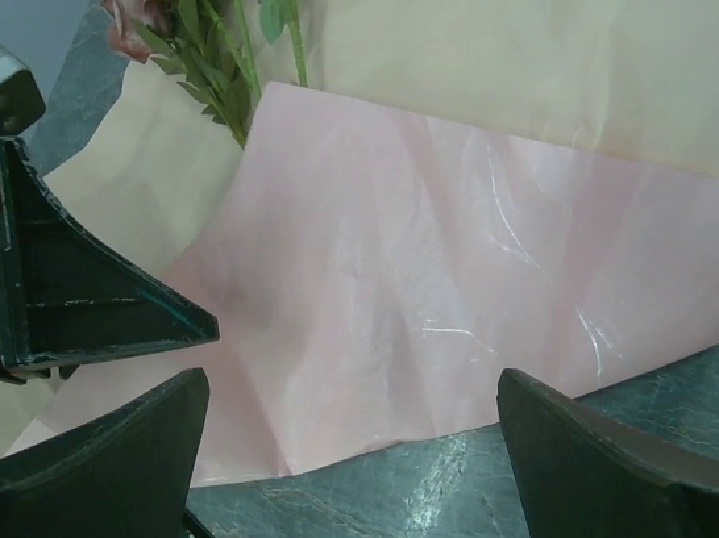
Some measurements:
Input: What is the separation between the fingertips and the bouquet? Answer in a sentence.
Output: From the end effector fingertips to the bouquet it is 0.326m.
